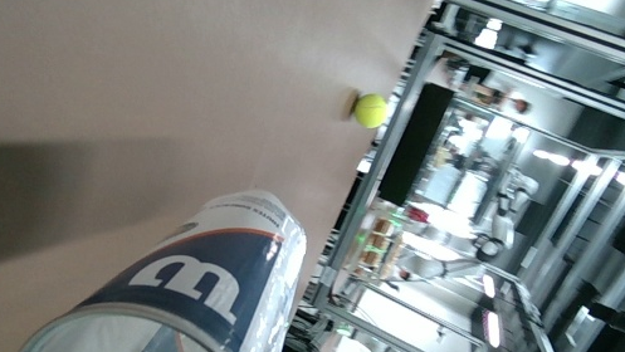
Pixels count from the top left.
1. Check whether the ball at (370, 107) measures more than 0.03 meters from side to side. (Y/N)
Y
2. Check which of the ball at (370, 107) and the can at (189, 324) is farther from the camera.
The ball, I'd say.
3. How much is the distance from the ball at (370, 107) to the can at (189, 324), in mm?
About 882 millimeters apart.
